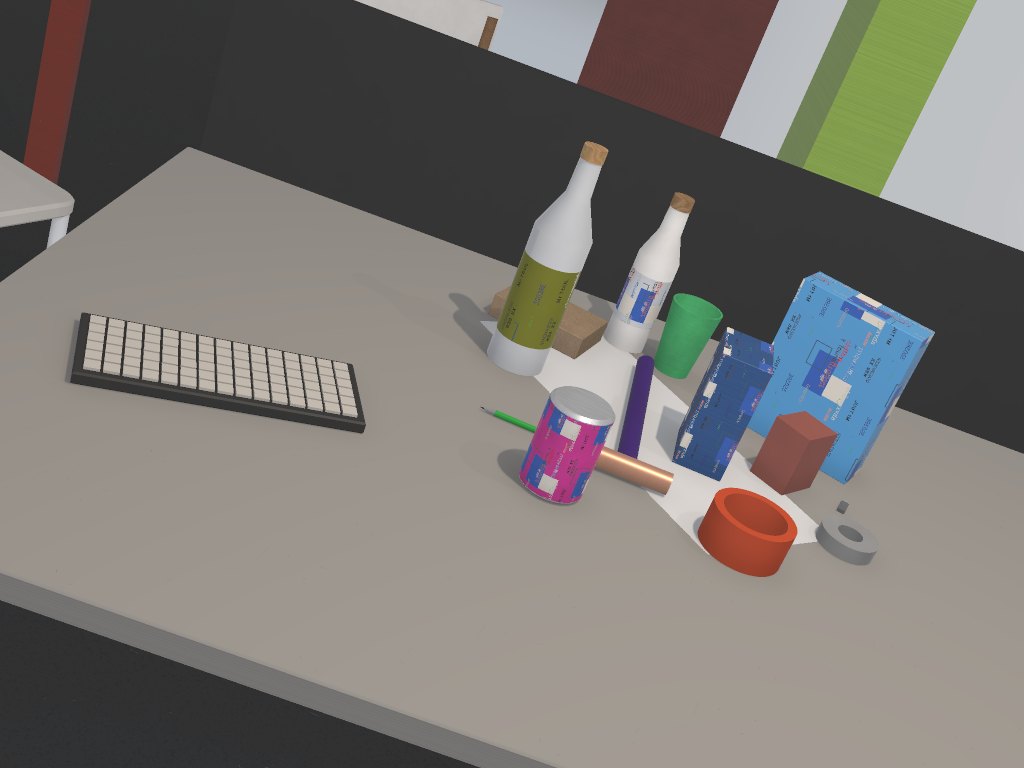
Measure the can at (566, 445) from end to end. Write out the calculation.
Actual size ~ 12.4 cm
Edge pixels: (545, 499), (588, 391)
Apparent size = sqrt((588 - 545)**2 + (499 - 391)**2) = 116 px
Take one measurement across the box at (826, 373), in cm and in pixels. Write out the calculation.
Actual size ~ 17.3 cm
Edge pixels: (772, 344), (891, 409)
Apparent size = sqrt((891 - 772)**2 + (409 - 344)**2) = 136 px
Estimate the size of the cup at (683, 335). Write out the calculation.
Actual size ~ 11.8 cm
Edge pixels: (665, 373), (701, 299)
Apparent size = sqrt((701 - 665)**2 + (373 - 299)**2) = 82 px
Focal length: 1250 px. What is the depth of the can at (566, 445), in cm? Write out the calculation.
Depth = focal length * actual size / apparent size = 1250 * 12.4 / 116 = 133.6 cm
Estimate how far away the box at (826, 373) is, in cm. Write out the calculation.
Depth = focal length * actual size / apparent size = 1250 * 17.3 / 136 = 159.0 cm
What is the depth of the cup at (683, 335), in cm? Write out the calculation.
Depth = focal length * actual size / apparent size = 1250 * 11.8 / 82 = 179.9 cm
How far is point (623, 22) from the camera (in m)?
3.98
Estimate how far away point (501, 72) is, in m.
1.92
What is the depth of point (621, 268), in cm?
202.7
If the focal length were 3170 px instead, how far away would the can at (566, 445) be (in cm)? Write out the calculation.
Depth = focal length * actual size / apparent size = 3170 * 12.4 / 116 = 338.9 cm
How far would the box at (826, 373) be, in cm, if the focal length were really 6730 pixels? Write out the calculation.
Depth = focal length * actual size / apparent size = 6730 * 17.3 / 136 = 856.1 cm
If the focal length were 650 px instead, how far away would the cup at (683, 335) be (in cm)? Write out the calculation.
Depth = focal length * actual size / apparent size = 650 * 11.8 / 82 = 93.5 cm
